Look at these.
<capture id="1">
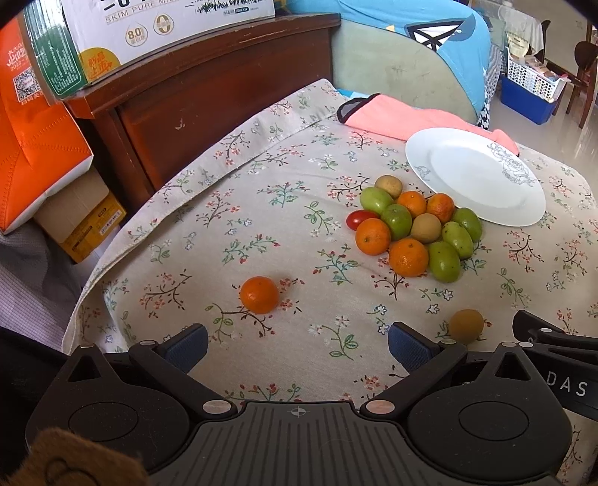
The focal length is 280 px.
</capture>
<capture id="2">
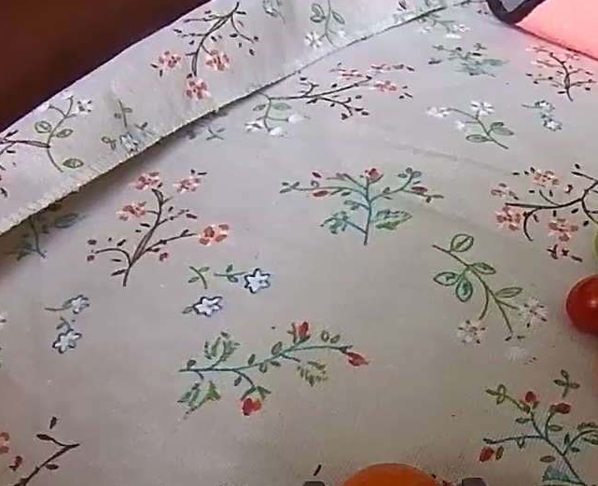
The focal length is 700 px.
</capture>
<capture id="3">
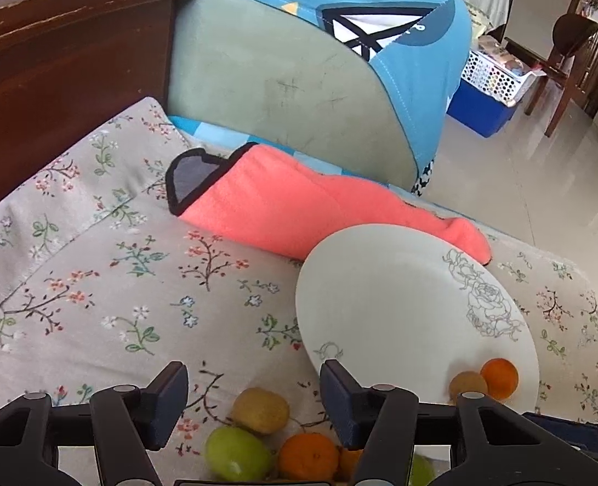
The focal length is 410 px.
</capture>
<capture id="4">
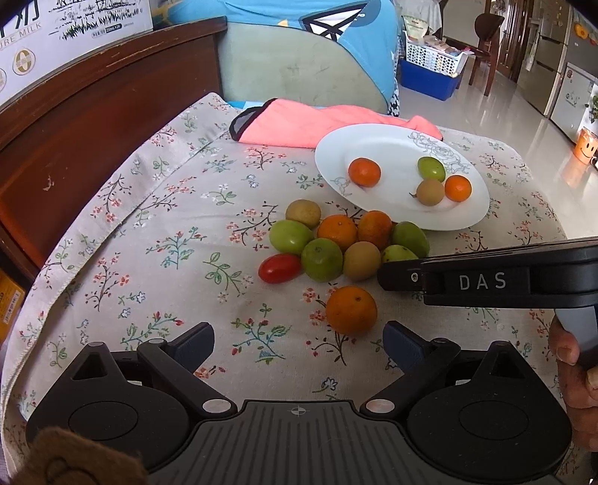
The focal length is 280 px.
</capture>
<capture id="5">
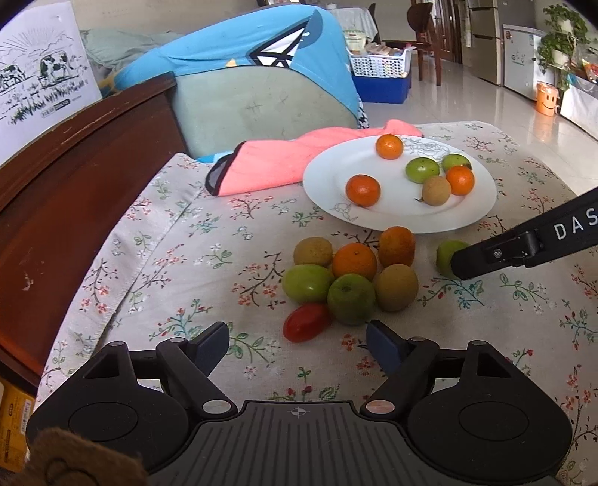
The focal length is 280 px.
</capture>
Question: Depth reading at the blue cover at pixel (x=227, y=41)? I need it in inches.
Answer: 13.2 in

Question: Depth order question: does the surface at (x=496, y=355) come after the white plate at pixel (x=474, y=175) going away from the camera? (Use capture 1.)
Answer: No

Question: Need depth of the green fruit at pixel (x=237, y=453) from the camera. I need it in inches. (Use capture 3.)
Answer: 6.9 in

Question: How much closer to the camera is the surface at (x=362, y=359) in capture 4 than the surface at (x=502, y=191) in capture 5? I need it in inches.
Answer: 2.8 in

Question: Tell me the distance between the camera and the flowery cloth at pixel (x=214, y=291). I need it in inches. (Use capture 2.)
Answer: 9.0 in

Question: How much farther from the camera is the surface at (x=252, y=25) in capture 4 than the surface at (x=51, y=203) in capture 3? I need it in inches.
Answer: 3.4 in

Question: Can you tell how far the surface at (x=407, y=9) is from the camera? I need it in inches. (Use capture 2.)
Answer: 15.2 in

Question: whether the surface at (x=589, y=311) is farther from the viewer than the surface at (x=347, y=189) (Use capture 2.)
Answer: No

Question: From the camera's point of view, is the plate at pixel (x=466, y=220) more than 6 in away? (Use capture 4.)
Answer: Yes

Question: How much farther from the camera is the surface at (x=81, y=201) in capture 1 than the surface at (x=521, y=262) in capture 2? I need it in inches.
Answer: 3.5 in

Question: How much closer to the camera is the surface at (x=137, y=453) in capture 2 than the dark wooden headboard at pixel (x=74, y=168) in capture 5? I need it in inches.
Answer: 1.2 in

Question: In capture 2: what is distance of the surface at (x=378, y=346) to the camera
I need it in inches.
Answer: 8.2 in

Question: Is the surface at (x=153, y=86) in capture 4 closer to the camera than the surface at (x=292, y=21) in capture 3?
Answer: Yes

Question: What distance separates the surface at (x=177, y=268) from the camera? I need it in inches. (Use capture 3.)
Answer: 11.0 in

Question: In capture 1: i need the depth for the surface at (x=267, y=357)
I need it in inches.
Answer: 7.7 in

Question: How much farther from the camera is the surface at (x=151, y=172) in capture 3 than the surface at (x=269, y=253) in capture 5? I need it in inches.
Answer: 5.1 in

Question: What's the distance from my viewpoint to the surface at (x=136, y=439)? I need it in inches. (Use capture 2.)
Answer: 7.3 in

